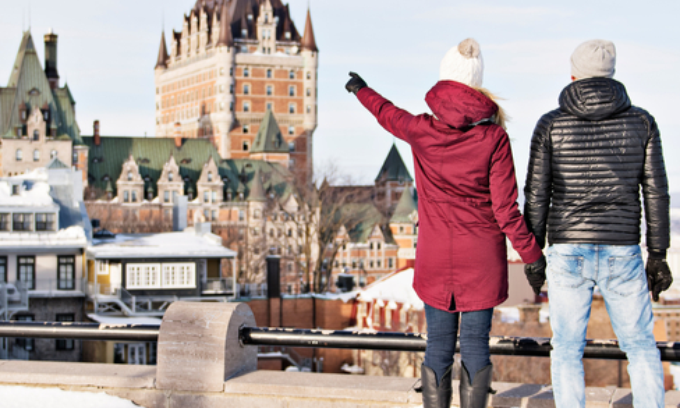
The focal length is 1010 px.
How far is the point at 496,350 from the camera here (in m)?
5.25

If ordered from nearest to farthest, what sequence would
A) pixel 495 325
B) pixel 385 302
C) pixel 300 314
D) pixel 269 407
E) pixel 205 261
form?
pixel 269 407
pixel 495 325
pixel 385 302
pixel 300 314
pixel 205 261

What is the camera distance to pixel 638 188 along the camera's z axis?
469 centimetres

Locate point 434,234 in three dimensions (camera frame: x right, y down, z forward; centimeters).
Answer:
(43, 14, 472)

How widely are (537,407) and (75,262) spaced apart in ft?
155

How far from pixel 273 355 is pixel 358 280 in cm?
4627

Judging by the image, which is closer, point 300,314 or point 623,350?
point 623,350

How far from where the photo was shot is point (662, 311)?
4446 cm

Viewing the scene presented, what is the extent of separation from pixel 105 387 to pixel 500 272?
250 centimetres

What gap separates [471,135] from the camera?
15.1ft

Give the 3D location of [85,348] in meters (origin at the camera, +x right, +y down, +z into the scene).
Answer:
(-10.43, 5.95, 40.97)

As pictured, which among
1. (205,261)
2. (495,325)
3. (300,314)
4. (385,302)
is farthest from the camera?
(205,261)

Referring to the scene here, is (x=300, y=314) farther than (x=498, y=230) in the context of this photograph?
Yes

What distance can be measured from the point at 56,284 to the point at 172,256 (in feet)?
19.5

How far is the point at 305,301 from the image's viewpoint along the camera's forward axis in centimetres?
4346

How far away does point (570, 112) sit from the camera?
15.4 feet

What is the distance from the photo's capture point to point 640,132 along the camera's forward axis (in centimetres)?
463

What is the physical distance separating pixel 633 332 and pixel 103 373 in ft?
9.90

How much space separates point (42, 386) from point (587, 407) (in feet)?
10.2

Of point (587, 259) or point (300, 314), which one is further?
point (300, 314)

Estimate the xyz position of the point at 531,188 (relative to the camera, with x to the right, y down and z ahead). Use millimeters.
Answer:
(885, -70, 4754)

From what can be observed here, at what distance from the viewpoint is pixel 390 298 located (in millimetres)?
35088

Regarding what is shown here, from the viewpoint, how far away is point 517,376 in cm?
2584
